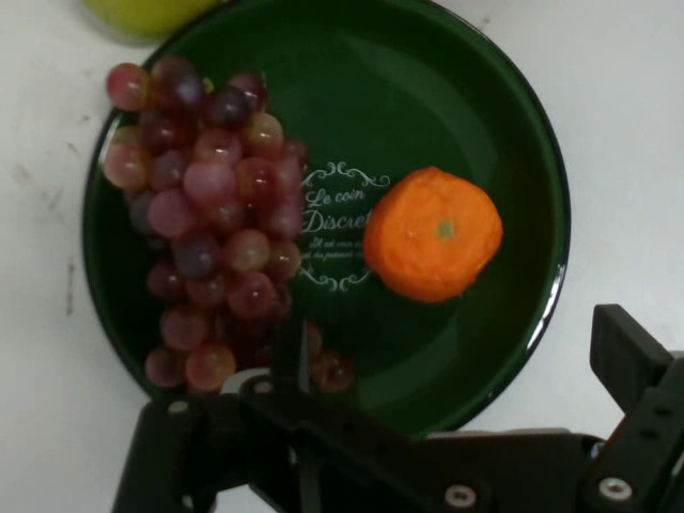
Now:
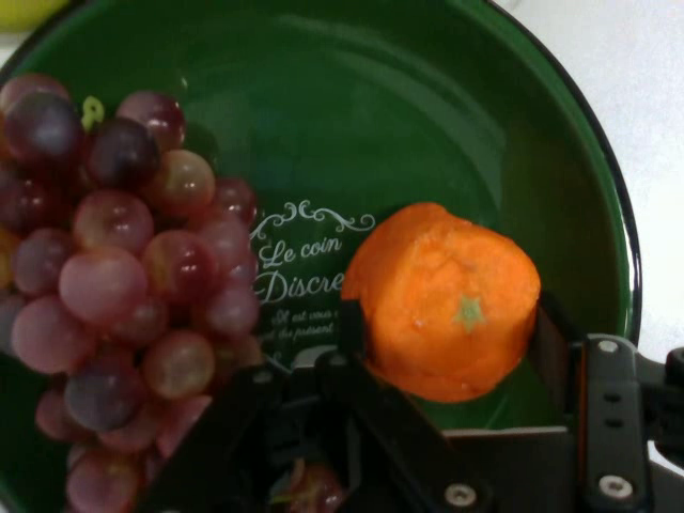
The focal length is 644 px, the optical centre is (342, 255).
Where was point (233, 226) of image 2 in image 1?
[292, 166]
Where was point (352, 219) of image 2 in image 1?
[373, 178]
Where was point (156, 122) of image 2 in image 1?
[249, 94]
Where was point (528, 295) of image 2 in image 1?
[483, 225]
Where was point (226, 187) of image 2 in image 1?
[289, 143]
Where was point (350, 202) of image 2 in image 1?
[373, 165]
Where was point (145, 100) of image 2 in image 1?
[244, 79]
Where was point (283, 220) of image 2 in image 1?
[325, 174]
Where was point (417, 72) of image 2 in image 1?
[428, 79]
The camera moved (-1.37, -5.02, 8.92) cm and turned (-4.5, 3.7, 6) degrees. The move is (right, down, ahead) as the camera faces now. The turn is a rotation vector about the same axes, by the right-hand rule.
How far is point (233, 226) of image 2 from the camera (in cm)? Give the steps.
In image 1: (292, 166)
Lens distortion: small
With the camera's turn undone = (292, 166) rotated by (4.5, -3.7, -6) degrees = (237, 121)
Disparity in y = 121 - 226 = -105 px
Pixels from centre = 121 - 255 = -134 px
Depth = (focal length · move down - pixels from centre · move ahead) / disparity = (644 · (-5.02) - (-134) · 8.92) / (-105) = (-3232.88 - (-1195.28)) / (-105) = -2037.6 / (-105) = 19.4 cm
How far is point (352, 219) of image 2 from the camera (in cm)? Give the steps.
In image 1: (373, 178)
Lens distortion: small
With the camera's turn undone = (373, 178) rotated by (4.5, -3.7, -6) degrees = (321, 126)
Disparity in y = 126 - 219 = -93 px
Pixels from centre = 126 - 255 = -129 px
Depth = (focal length · move down - pixels from centre · move ahead) / disparity = (644 · (-5.02) - (-129) · 8.92) / (-93) = (-3232.88 - (-1150.68)) / (-93) = -2082.2 / (-93) = 22.4 cm
